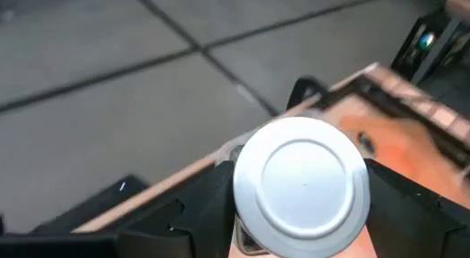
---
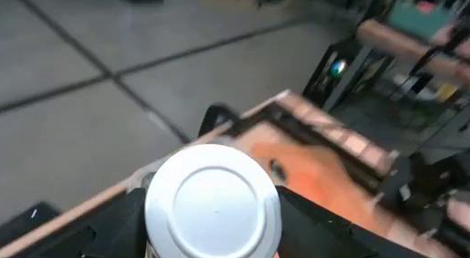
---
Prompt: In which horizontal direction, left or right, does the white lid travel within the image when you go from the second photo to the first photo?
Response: right

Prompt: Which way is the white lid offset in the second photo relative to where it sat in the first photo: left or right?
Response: left

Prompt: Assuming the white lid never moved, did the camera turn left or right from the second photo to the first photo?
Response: left

